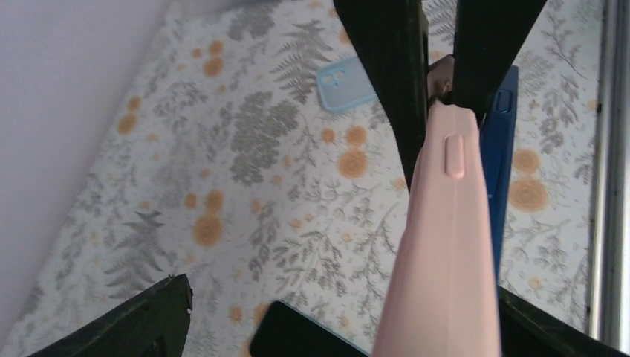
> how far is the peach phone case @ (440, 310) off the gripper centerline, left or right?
Right 0.6 in
